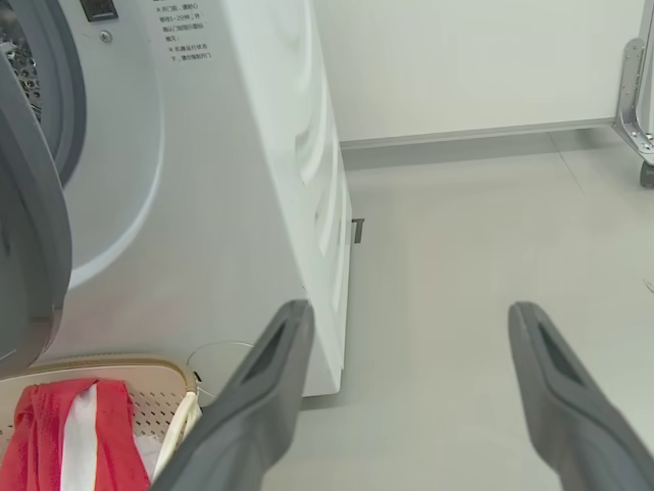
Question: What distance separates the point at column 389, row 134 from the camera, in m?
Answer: 1.086 metres.

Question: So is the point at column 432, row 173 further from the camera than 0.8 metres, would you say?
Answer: Yes.

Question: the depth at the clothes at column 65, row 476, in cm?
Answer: 45.7 centimetres.

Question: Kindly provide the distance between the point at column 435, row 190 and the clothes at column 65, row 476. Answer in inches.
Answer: 32.2 inches.

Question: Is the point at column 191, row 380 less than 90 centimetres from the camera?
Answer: Yes.

